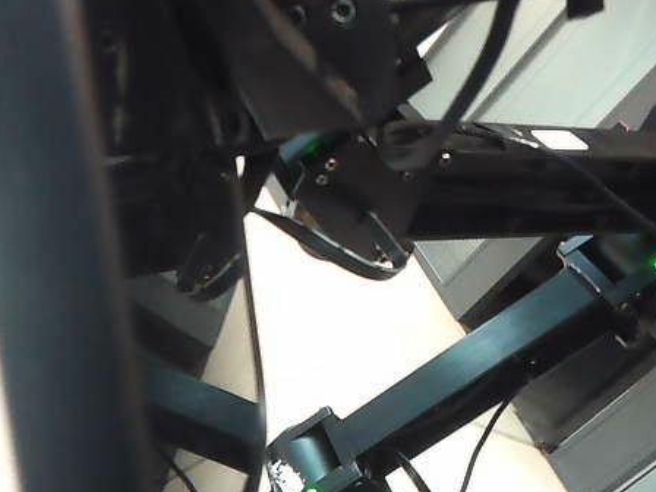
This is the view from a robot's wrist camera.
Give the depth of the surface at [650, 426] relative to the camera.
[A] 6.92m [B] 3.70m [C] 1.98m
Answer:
B
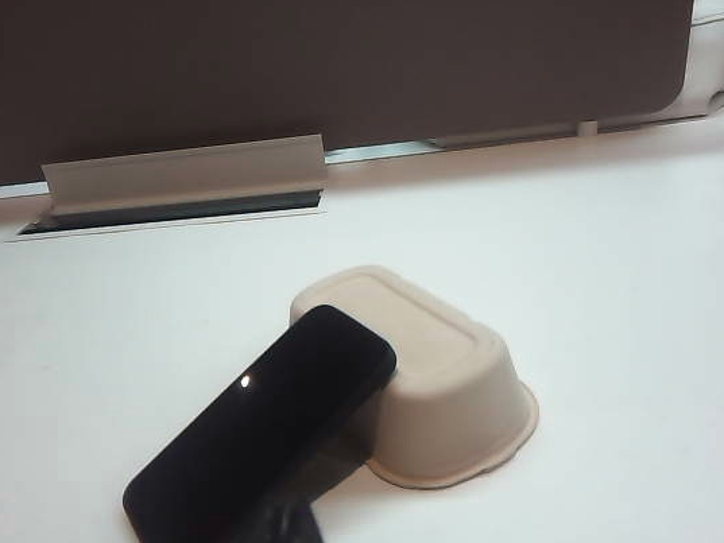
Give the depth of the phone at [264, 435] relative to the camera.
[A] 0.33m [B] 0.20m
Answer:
A
